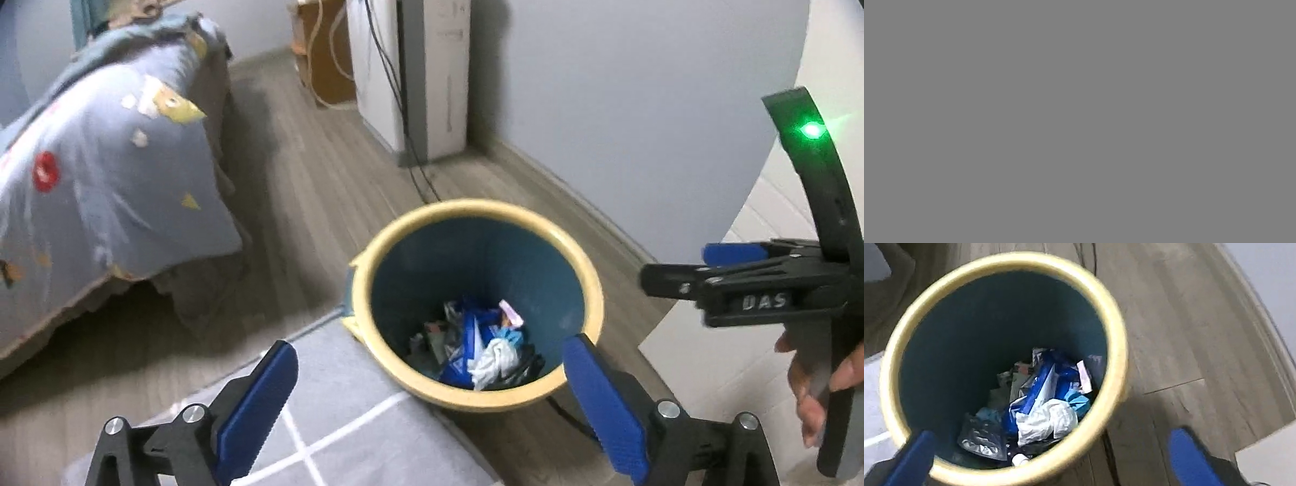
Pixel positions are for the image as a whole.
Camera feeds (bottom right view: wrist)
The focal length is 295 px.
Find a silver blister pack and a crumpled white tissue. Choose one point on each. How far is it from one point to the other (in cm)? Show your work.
Silver blister pack: pixel (982, 442), depth ~ 37.5 cm
Crumpled white tissue: pixel (1047, 421), depth ~ 39.7 cm
Offset across the image ~ 9.1 cm
Depth offset = 39.7 - 37.5 = 2.2 cm
Distance = sqrt(offset across the image**2 + depth offset**2) = sqrt(9.1**2 + 2.2**2) = 9.4 cm
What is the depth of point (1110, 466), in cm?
44.6
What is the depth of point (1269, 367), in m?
0.44
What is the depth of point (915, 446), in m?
0.09
